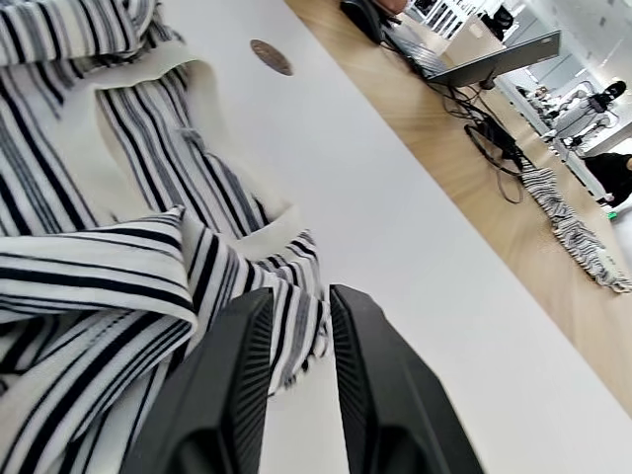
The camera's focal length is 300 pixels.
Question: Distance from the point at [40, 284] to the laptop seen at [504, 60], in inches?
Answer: It comes to 31.8 inches.

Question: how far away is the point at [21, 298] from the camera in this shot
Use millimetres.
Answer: About 83 millimetres from the camera.

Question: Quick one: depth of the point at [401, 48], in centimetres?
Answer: It's roughly 57.7 centimetres from the lens.

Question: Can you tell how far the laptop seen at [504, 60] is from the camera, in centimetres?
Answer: Somewhere near 60.4 centimetres.

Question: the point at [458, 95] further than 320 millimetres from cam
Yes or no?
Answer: Yes.

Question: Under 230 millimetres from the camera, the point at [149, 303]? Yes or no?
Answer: Yes.

